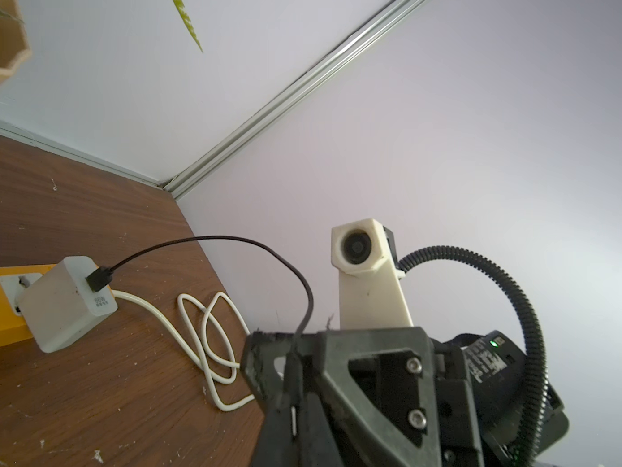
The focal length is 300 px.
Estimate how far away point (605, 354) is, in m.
0.503
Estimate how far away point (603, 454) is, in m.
0.491
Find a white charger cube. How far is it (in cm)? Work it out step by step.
Position in the image: (60, 307)
Edge pixels: (43, 274), (87, 331)
Apparent span = √((87 − 43)² + (331 − 274)²) = 72 px
True span ≈ 5.2 cm
Distance from the camera = focal length × true span / apparent span = 300 × 5.2 / 72 = 21.7 cm
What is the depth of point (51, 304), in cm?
22.4
